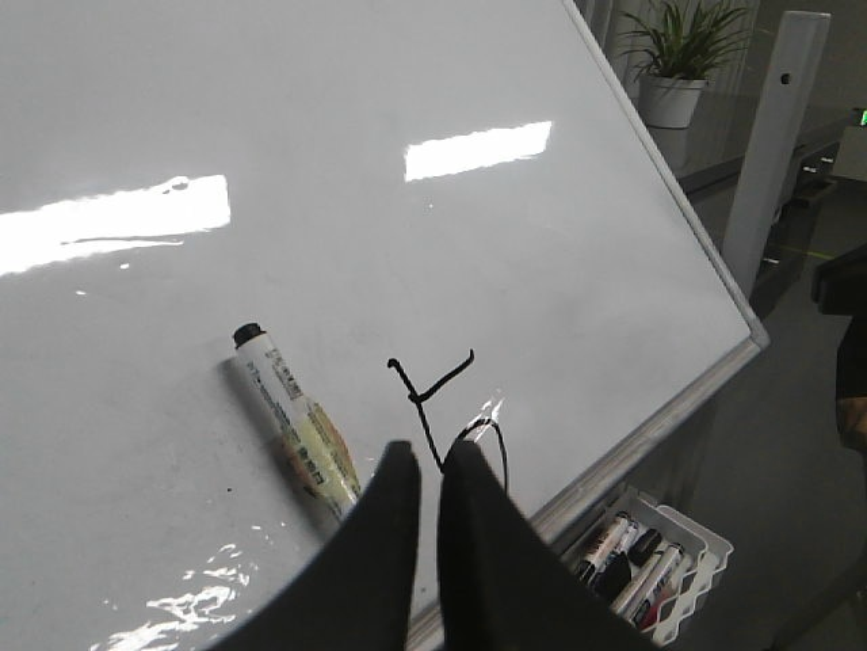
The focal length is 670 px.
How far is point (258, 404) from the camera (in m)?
0.320
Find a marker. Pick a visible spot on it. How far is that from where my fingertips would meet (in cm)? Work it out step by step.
Where the fingertips would meet: pixel (432, 488), depth ≈ 11.6 cm
Marker: pixel (314, 446), depth ≈ 30.1 cm
Forward = object depth - fingertip depth = 30.1 - 11.6 = 18.5 cm
Right of the fingertips ≈ -5.3 cm
Down from the fingertips ≈ 3.4 cm
Total distance = sqrt(forward^2 + right^2 + down^2) = sqrt(18.5^2 + (-5.3)^2 + 3.4^2) = 19.5 cm
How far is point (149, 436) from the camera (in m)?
0.285
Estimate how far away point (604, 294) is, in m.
0.531
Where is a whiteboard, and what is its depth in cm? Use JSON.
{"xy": [413, 182], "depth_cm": 44.6}
